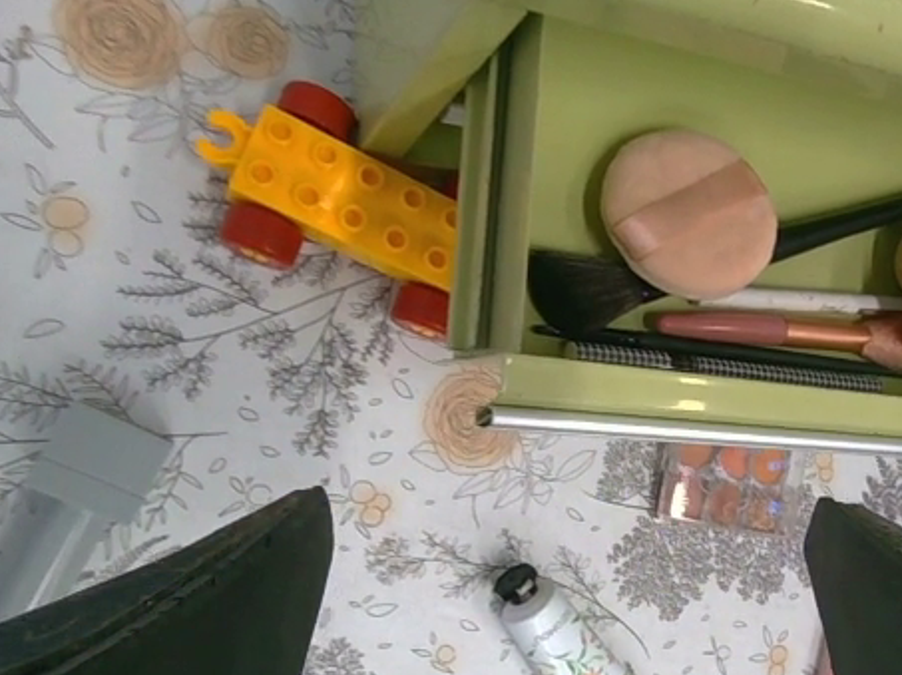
Suppose a fan blew on the round peach puff from the side that faces away from the centre of the picture. Which way would it get pushed, right or left? Answer: left
If you read the photo like a line of Hebrew text, does the round peach puff come after or before the middle? Answer: before
